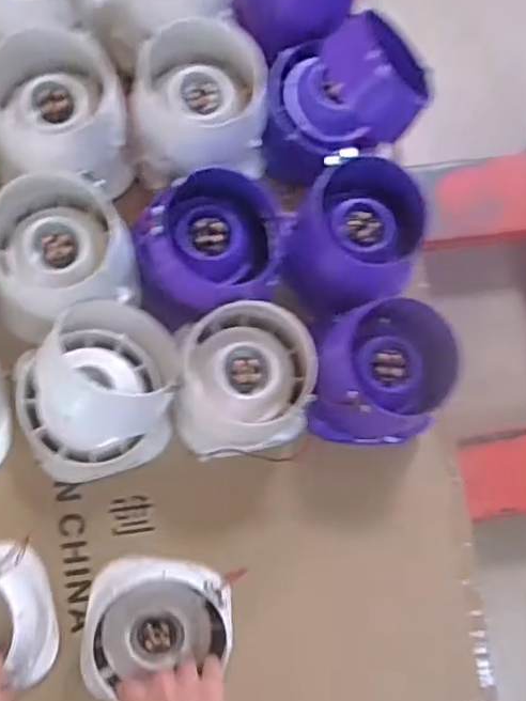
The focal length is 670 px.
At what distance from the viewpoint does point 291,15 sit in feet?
2.515

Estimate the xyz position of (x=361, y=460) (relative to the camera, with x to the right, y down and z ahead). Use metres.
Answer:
(0.108, 0.123, 0.735)

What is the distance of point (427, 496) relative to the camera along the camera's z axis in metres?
0.711

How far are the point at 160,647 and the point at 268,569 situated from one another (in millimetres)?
223

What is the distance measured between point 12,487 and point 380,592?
1.345 feet

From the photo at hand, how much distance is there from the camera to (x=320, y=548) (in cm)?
74.7

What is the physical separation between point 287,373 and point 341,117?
27.3cm

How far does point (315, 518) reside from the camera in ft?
2.460

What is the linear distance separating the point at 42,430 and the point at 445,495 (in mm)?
415

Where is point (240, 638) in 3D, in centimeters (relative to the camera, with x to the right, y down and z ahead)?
(-2.6, 33.7, 74.0)

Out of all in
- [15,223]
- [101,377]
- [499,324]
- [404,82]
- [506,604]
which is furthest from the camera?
[499,324]

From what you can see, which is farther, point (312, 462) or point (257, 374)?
point (312, 462)

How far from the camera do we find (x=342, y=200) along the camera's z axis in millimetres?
684

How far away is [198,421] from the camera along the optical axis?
649 mm

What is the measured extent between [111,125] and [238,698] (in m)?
0.626

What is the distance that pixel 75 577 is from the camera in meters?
0.616

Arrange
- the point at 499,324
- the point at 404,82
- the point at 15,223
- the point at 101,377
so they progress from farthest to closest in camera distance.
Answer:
the point at 499,324 > the point at 404,82 > the point at 15,223 > the point at 101,377

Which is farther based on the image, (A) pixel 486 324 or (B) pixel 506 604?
(A) pixel 486 324

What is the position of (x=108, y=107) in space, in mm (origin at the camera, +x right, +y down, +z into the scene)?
(-147, -222, 679)

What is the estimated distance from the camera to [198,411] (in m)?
0.649

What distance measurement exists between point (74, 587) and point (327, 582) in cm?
28.8

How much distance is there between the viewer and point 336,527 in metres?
0.744

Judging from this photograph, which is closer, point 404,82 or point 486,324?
point 404,82
